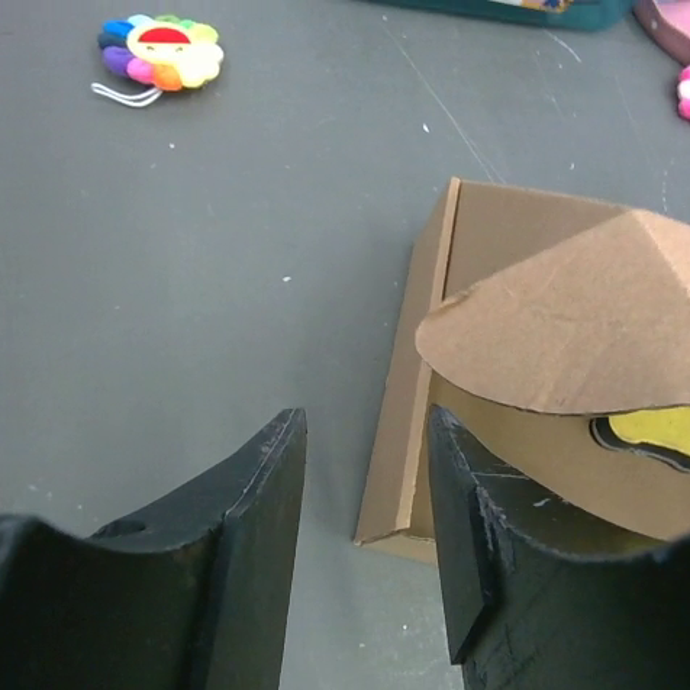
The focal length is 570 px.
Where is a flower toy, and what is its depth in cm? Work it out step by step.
Pixel: (171, 54)
Opposite edges: (103, 60), (221, 60)
Span in pixels = 221 - 103 = 118 px
True span ≈ 6.6 cm
Distance from the camera = focal length * true span / span in pixels = 570 * 6.6 / 118 = 31.9 cm
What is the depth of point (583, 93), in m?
0.448
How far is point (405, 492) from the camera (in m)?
0.217
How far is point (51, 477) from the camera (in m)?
0.243
